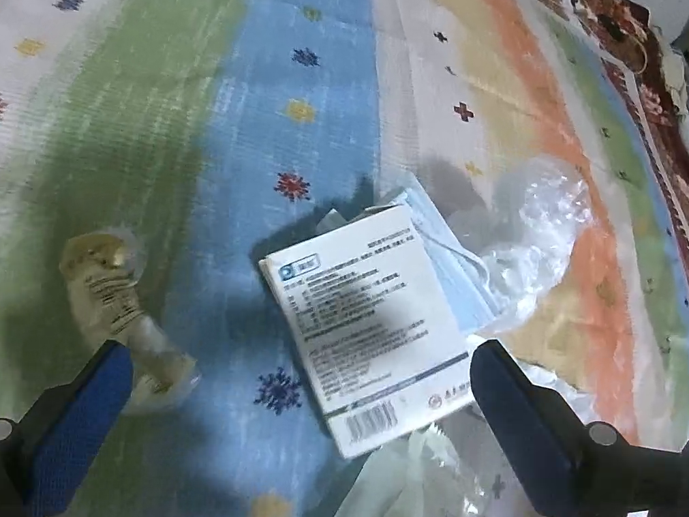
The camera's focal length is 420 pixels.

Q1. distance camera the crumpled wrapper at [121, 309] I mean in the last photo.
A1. Approx. 14.6 centimeters

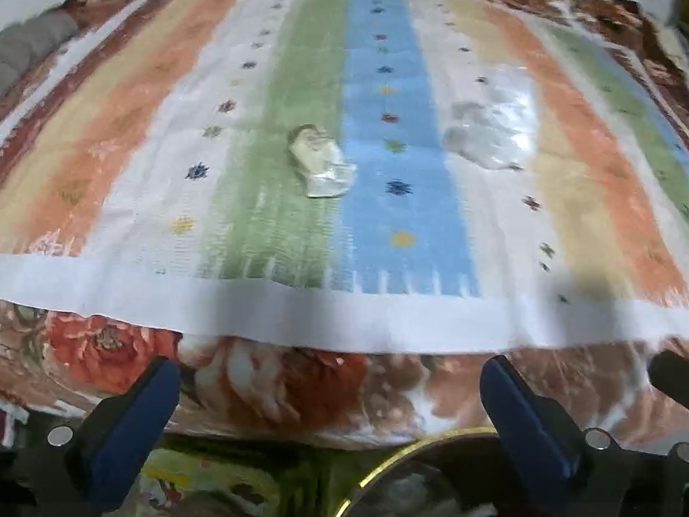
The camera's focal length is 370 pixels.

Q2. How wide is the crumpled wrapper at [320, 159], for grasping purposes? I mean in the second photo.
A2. Approx. 4.2 centimeters

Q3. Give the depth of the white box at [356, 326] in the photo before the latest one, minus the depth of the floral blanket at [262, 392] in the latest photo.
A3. -6.7 centimeters

